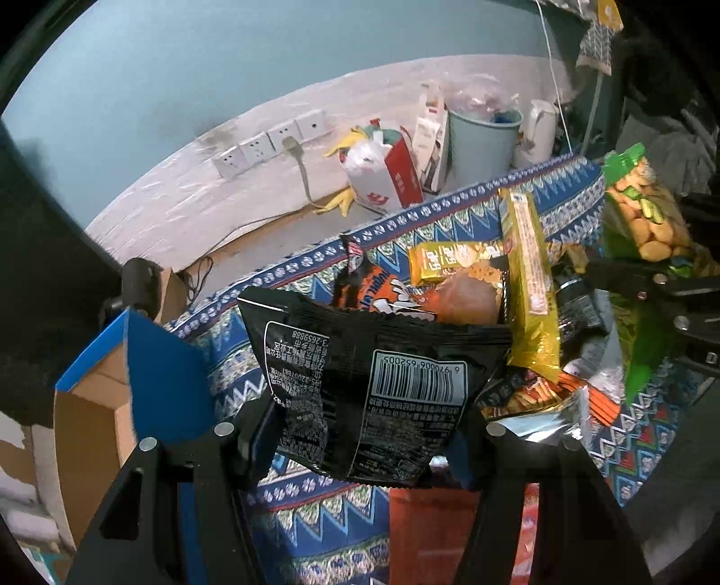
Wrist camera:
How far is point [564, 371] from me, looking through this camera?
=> 178 mm
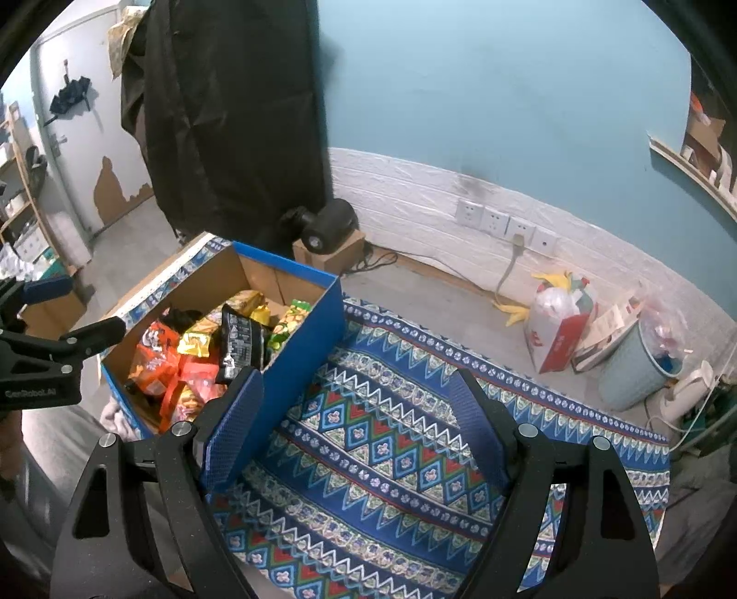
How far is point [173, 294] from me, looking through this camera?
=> 371 mm
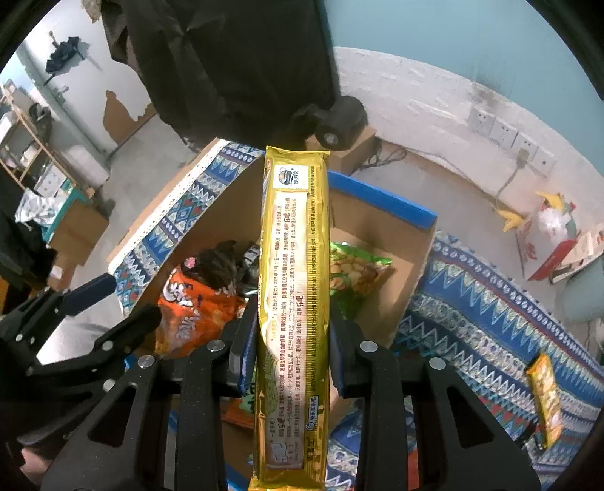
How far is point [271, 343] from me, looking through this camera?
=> 89 mm
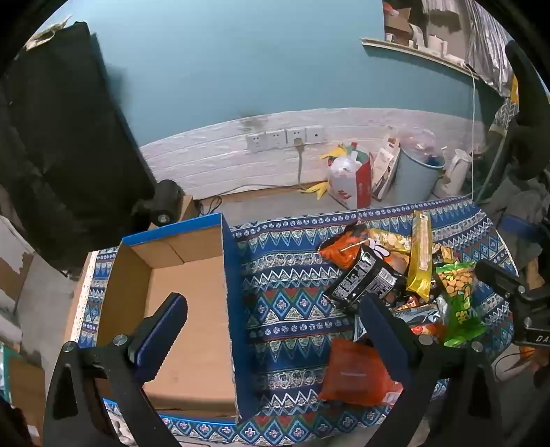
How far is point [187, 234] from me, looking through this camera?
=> 360 mm
